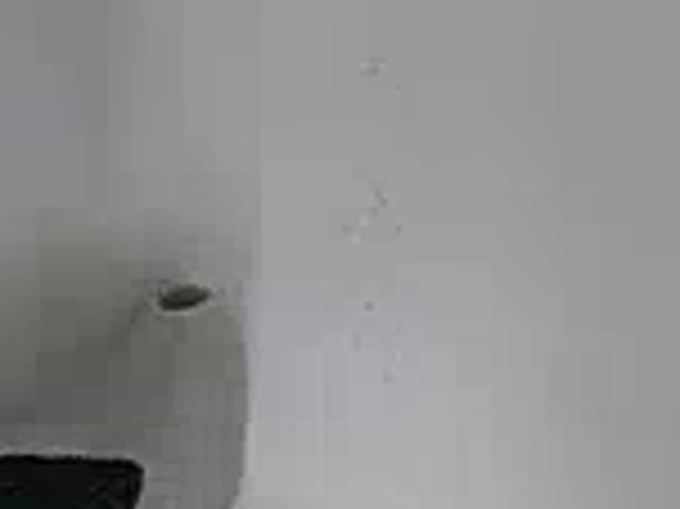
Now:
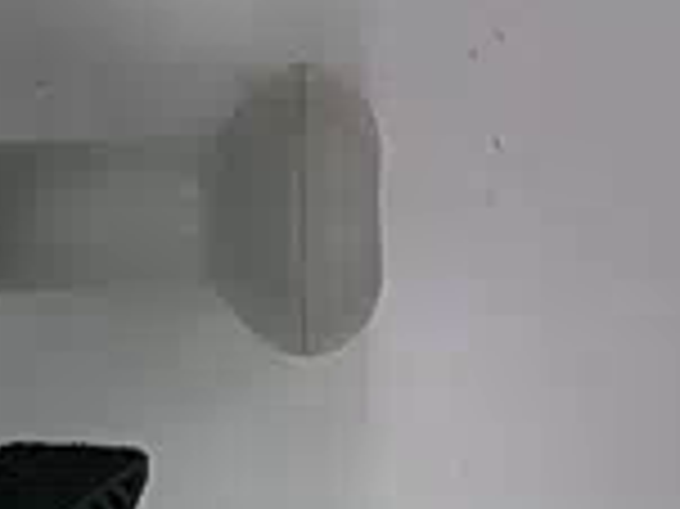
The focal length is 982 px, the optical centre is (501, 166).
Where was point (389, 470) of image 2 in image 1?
out of view
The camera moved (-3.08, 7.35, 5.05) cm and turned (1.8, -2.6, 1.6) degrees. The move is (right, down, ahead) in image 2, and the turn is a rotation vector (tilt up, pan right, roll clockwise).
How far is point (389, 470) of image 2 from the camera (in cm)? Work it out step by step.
Same point in image 1: out of view, so can't triangulate
Depth ≈ 29.4 cm
